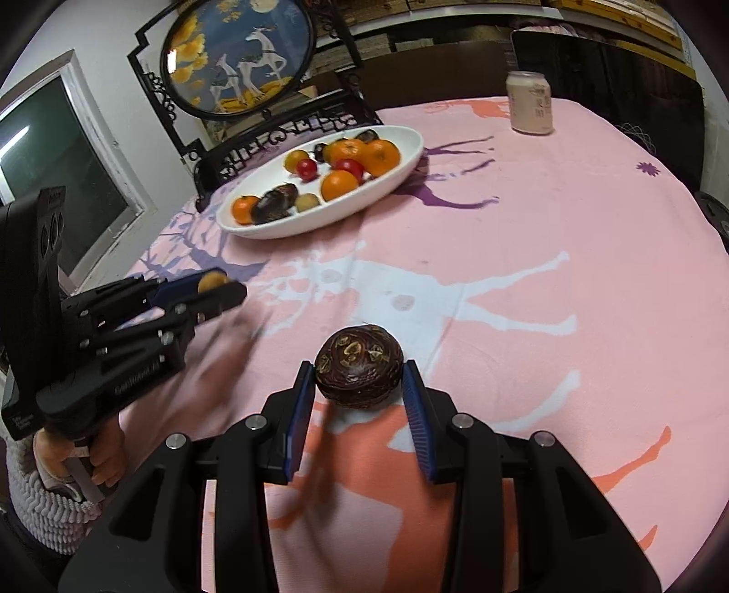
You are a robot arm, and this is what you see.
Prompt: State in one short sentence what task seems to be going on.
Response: Handheld grippers seem to be moving fruit to or from a white dish.

Prompt: what depth is pixel 223,256 at
Answer in inches.
Response: 11.4 inches

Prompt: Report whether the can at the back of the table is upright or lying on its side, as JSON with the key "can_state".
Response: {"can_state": "upright"}

Prompt: what depth is the can located at 530,103 at
Answer in inches.
Response: 9.8 inches

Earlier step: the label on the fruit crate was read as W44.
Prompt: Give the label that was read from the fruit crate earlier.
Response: The label was W44.

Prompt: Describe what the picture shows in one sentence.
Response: Two black grippers, one of them held by a hand, each grip a round item over a pink patterned tablecloth, with a white dish of colourful fruit and a can further back.

